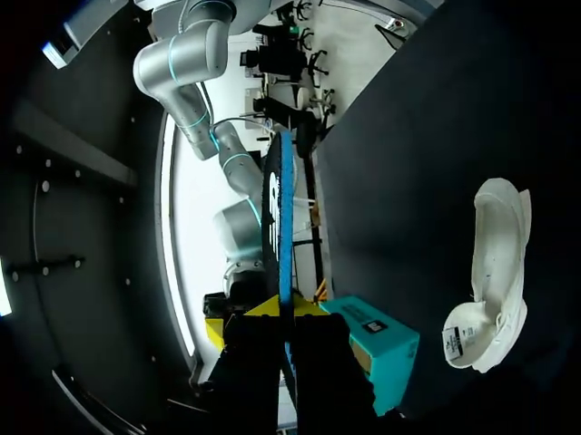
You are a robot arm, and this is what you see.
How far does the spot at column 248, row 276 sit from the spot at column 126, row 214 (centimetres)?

About 332.9 cm, straight-line.

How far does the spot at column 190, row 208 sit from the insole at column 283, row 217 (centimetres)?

About 327.2 cm, straight-line.

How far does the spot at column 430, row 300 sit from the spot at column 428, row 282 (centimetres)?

About 4.1 cm, straight-line.

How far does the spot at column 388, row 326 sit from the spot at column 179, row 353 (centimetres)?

About 370.1 cm, straight-line.

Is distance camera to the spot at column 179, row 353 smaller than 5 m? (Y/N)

Y

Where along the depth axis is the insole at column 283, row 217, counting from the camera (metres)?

Its depth is about 0.089 m.

